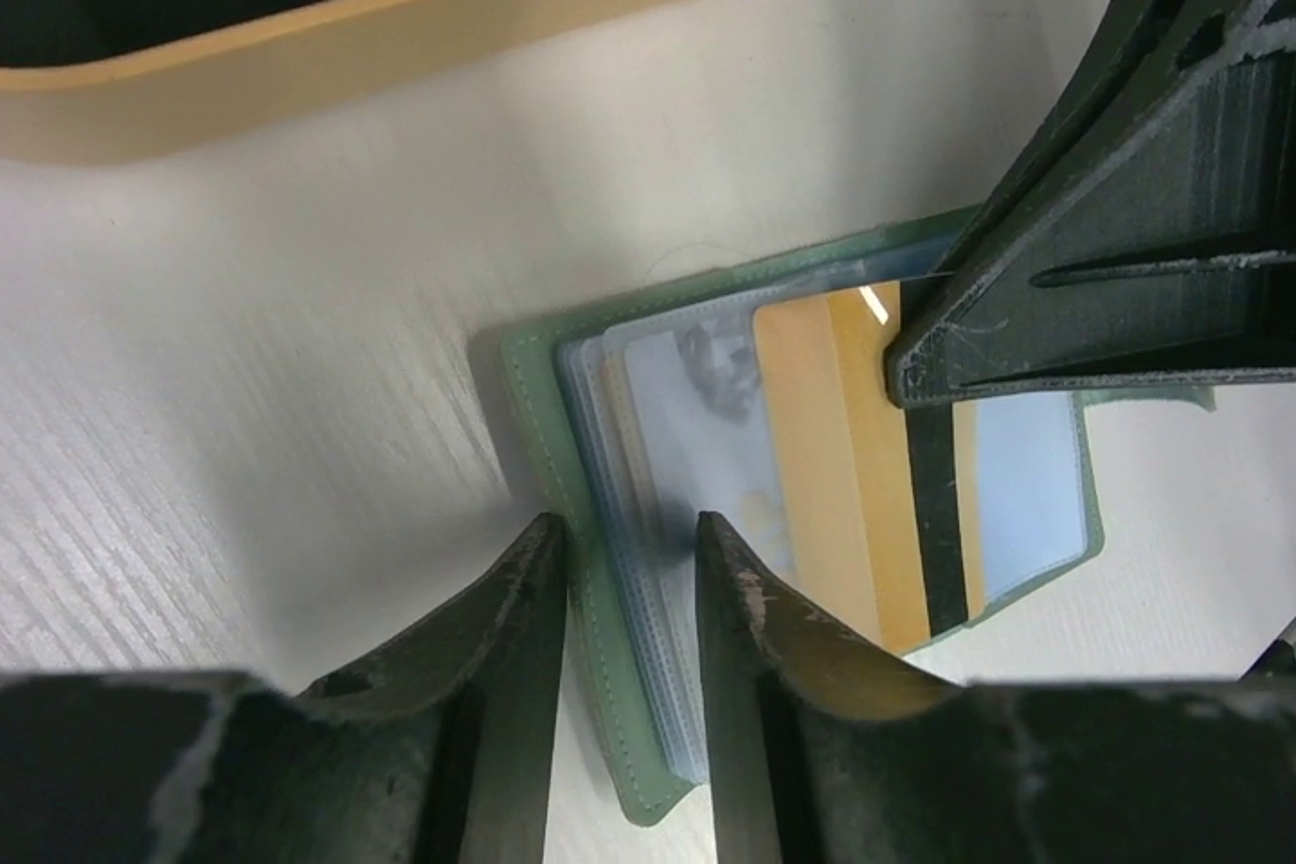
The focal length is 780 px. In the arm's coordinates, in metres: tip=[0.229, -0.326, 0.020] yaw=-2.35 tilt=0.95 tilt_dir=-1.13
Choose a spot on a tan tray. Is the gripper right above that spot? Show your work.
Tan tray: pixel (132, 107)
Going straight down, the gripper lands at: (630, 531)
Offset right in the image ≈ -0.078 m
Offset up in the image ≈ 0.062 m
Image right, in the arm's axes = (cos(yaw), sin(yaw)) = (cos(-2.35), sin(-2.35)) = (-0.703, -0.711)
Image up, in the arm's axes = (-sin(yaw), cos(yaw)) = (0.711, -0.703)
Move = offset right × image right + offset up × image up = -0.078 × (-0.703, -0.711) + 0.062 × (0.711, -0.703) = (0.099, 0.012) m
Target = tip + move = (0.229, -0.326) + (0.099, 0.012) = (0.328, -0.314) m
Distance to move = √(0.099² + 0.012²) = 0.100 m
Lined up (within 0.02 m)? 0.100 ≥ 0.02, so no
